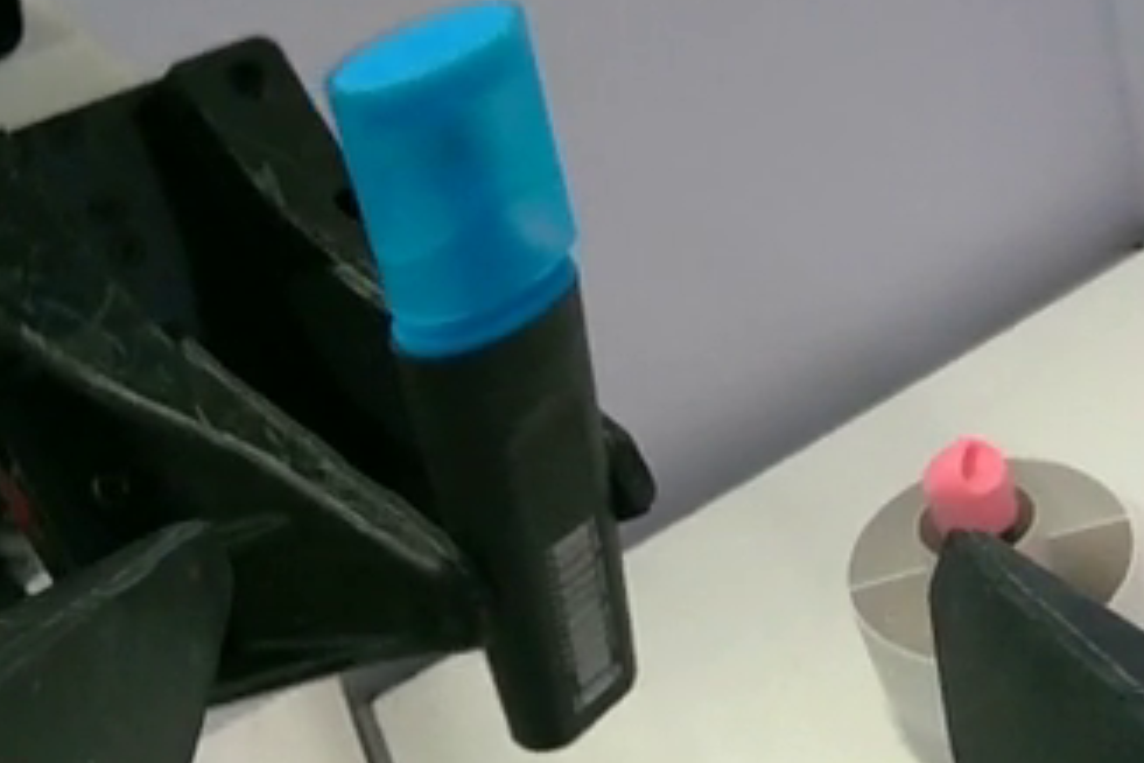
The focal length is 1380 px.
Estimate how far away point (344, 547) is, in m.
0.197
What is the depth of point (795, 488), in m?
0.950
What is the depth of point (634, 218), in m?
0.911
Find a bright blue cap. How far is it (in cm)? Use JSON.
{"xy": [435, 103], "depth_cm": 14.8}
